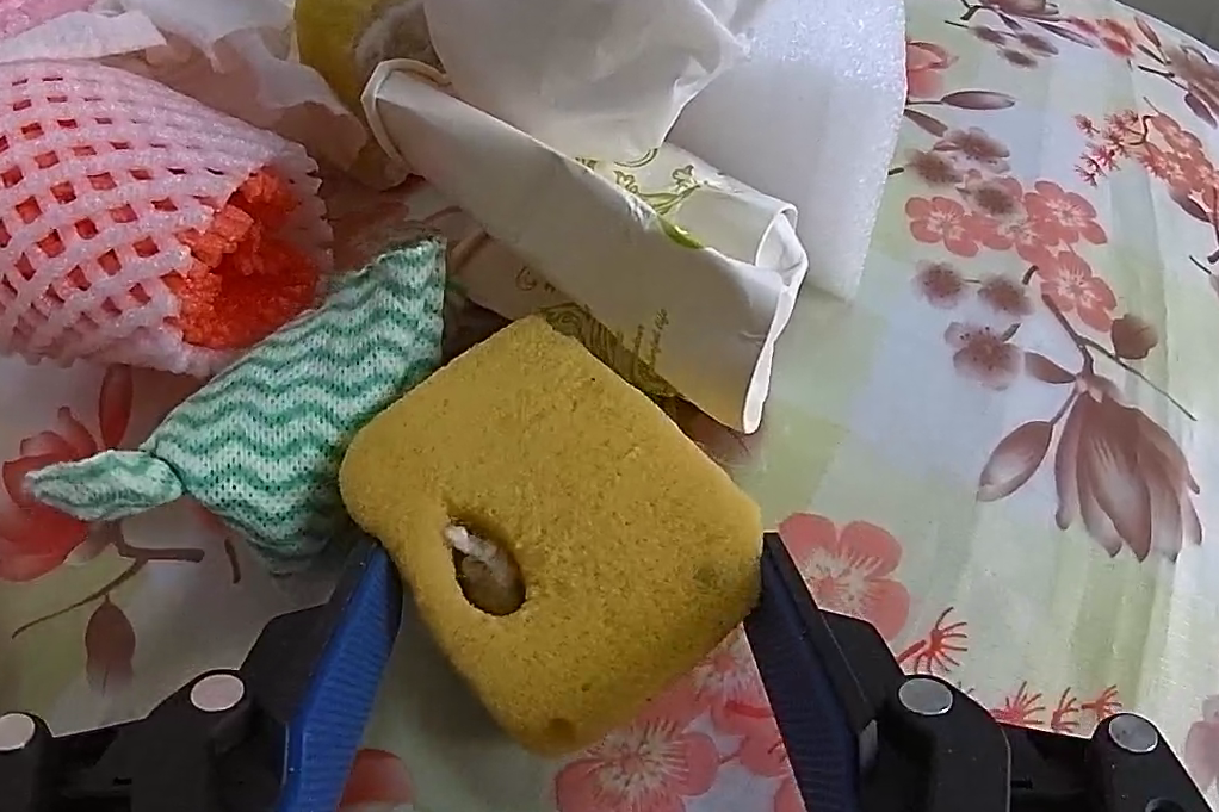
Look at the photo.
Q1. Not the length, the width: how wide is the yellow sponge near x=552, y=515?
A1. Roughly 5.2 cm.

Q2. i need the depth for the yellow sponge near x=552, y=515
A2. Roughly 11.5 cm.

